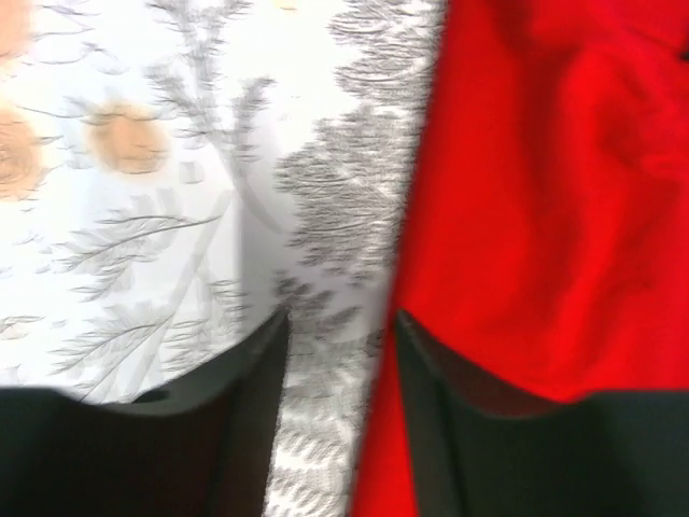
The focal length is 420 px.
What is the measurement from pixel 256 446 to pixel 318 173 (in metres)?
0.088

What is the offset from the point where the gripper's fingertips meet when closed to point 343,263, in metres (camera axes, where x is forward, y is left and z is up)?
(0.005, -0.001, 0.019)

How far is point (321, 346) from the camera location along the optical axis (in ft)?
0.523

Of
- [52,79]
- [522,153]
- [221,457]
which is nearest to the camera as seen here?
[221,457]

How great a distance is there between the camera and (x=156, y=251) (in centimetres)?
14.1

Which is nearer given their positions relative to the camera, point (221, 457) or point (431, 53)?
point (221, 457)

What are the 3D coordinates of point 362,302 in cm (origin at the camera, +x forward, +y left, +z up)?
(15.9, -0.6, -1.4)

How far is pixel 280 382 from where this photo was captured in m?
0.134

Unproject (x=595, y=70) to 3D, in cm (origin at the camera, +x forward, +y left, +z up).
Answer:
(13.4, -8.1, 6.2)

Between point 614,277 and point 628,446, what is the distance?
0.156 metres

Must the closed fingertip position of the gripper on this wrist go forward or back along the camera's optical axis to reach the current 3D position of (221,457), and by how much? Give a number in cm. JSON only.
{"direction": "back", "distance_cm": 7.6}

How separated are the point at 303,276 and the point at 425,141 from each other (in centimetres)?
6.4

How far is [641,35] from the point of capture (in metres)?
0.149

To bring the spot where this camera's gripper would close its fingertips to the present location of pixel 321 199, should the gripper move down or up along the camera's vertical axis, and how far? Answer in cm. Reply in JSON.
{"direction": "up", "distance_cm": 4.1}

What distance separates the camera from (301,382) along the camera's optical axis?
6.36 inches

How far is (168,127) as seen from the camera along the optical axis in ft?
0.437

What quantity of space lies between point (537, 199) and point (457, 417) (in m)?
0.107

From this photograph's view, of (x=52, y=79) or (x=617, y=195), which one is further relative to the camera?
(x=617, y=195)

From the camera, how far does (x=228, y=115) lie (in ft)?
0.446

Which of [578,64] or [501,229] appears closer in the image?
[578,64]

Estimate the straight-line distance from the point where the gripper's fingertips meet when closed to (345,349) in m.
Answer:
0.019

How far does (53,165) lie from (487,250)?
5.81 inches

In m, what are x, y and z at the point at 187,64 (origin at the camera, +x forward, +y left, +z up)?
(0.130, 0.049, 0.062)

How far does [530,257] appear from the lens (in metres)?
0.159

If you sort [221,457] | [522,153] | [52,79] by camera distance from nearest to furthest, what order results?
[221,457] < [52,79] < [522,153]

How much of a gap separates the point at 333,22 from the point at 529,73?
6.6 centimetres

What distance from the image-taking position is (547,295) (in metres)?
0.161
